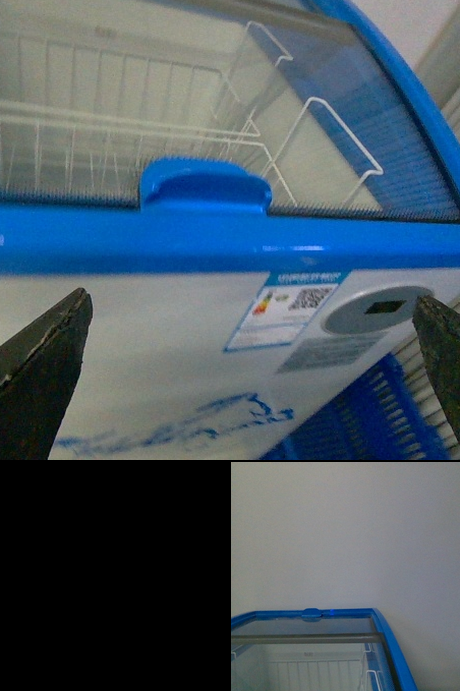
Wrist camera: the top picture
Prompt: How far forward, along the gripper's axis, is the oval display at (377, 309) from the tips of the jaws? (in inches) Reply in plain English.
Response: In the gripper's forward direction, the gap from the tips to the oval display at (377, 309) measures 6.8 in.

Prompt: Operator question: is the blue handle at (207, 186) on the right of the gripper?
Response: no

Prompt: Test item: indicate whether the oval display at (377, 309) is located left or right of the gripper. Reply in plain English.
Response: To line up with the oval display at (377, 309), the gripper must shift right.

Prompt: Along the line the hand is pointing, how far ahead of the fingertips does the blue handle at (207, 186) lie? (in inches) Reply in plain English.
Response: Depth-wise, along the approach, the blue handle at (207, 186) lies in front of the fingers by 5.3 in.

